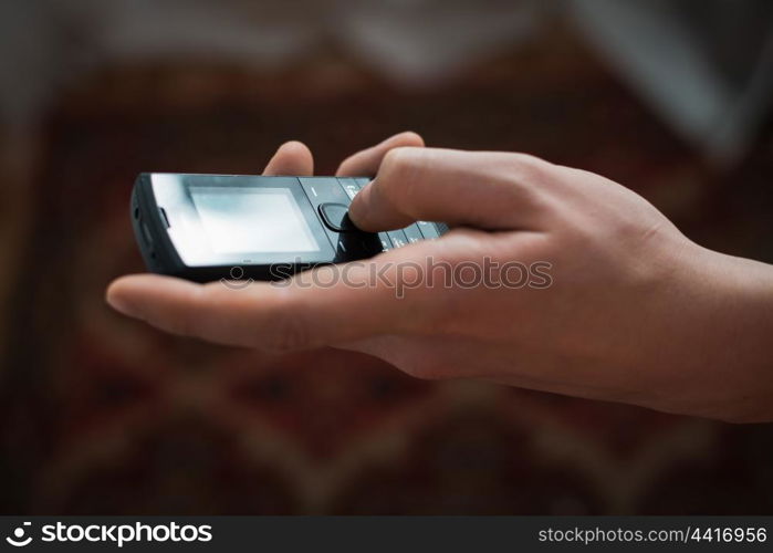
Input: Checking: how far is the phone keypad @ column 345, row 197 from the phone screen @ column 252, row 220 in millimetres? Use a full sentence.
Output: The 3D distance between the phone keypad @ column 345, row 197 and the phone screen @ column 252, row 220 comes to 40 millimeters.
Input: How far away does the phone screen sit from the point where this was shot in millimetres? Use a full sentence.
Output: The range from the camera to the phone screen is 334 millimeters.
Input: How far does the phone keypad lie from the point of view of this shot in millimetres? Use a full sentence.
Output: Measured from the camera, the phone keypad is 362 millimeters away.
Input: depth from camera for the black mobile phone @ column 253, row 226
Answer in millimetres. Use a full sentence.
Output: The black mobile phone @ column 253, row 226 has a depth from the camera of 332 millimeters.
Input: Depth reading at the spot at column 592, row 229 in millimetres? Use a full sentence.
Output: From the lens, the spot at column 592, row 229 is about 291 millimeters away.
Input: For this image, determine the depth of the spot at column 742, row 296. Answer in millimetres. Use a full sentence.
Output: Seen from the camera, the spot at column 742, row 296 lies at a depth of 320 millimeters.
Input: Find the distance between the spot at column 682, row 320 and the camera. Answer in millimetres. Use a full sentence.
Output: By my estimate, the spot at column 682, row 320 is 309 millimeters from the camera.
